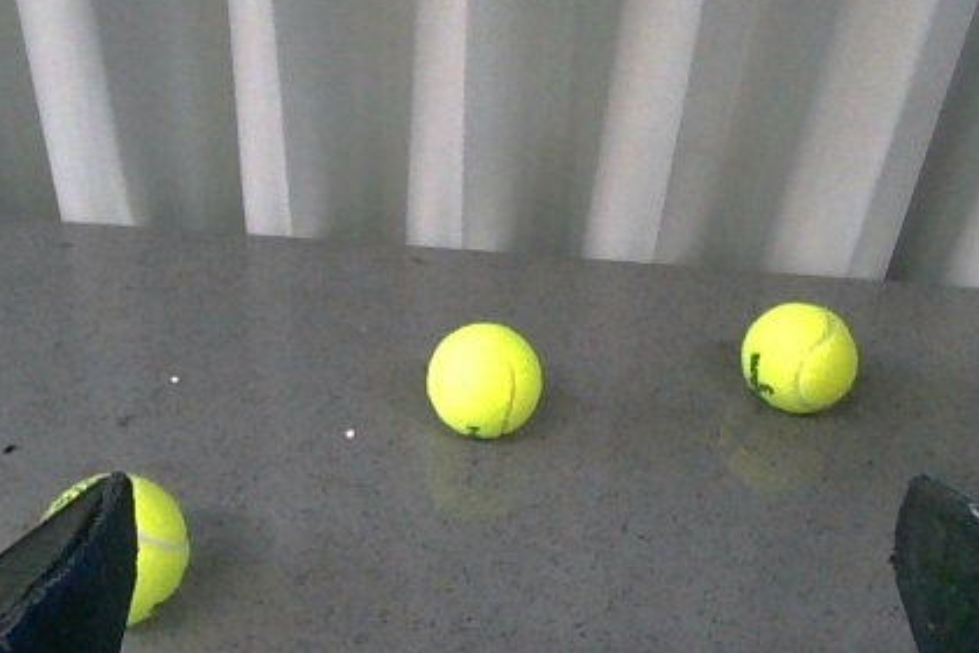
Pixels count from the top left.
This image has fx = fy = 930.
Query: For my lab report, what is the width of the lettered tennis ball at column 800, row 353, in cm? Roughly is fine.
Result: I'd put it at 7 cm.
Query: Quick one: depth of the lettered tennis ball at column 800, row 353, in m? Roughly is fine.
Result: I'd say 0.57 m.
